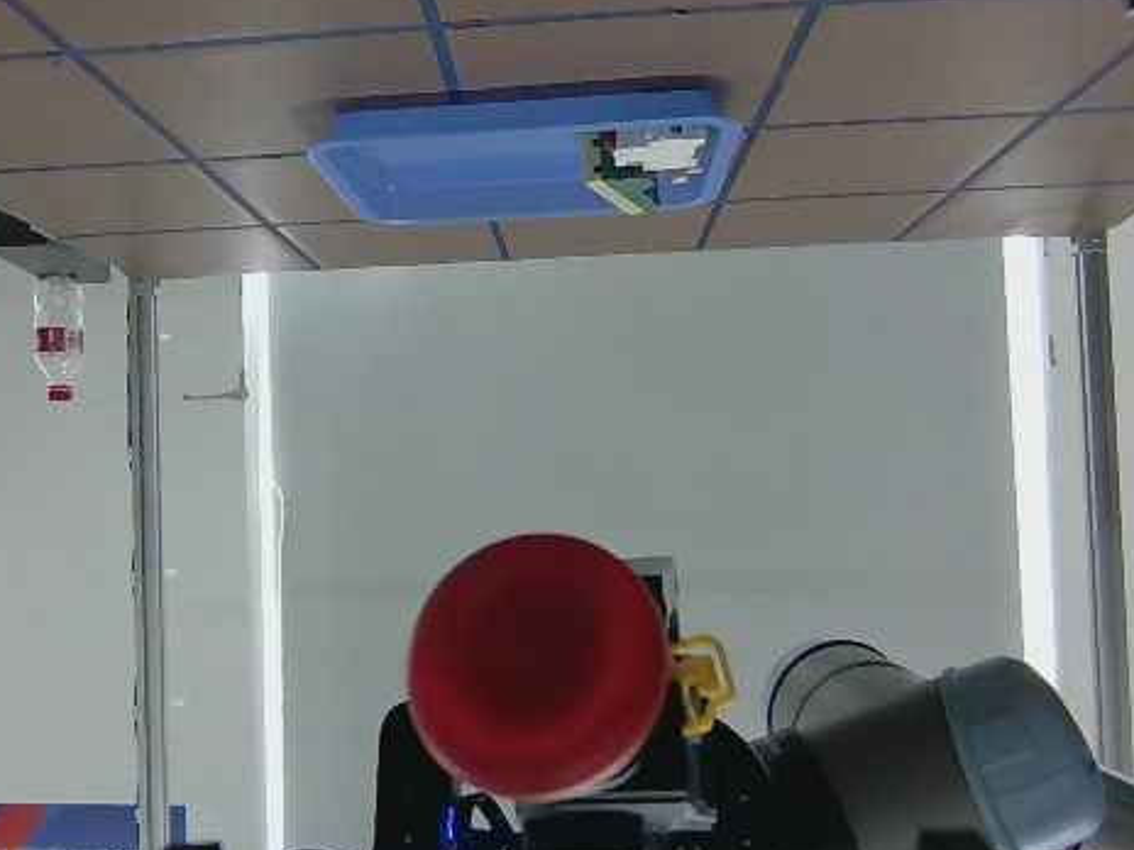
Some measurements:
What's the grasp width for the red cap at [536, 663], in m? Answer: Approximately 0.050 meters.
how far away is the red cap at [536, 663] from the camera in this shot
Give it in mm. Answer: 212 millimeters.
